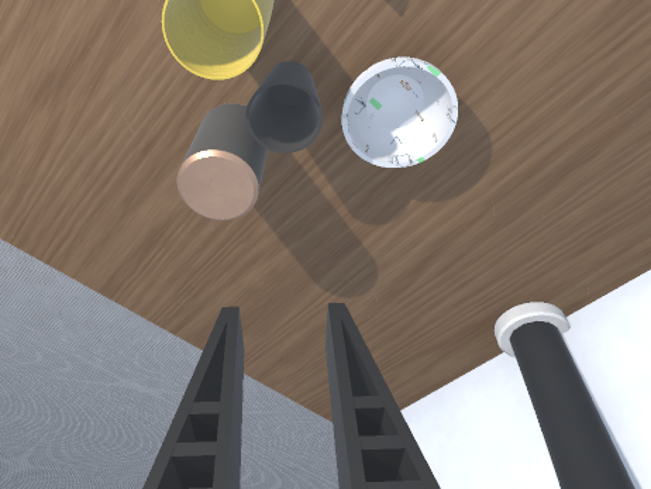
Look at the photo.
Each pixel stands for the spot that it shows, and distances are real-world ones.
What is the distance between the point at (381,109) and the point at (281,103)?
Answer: About 10cm.
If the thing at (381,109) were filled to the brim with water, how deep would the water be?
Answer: About 4cm.
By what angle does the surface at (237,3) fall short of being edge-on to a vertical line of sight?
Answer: About 90°.
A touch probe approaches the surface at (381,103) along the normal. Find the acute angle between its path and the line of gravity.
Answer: About 0°.
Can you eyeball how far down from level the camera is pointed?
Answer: About 52°.
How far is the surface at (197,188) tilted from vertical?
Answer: About 90°.
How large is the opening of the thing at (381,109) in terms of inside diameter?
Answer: About 10cm.
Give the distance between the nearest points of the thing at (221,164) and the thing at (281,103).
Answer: About 1cm.
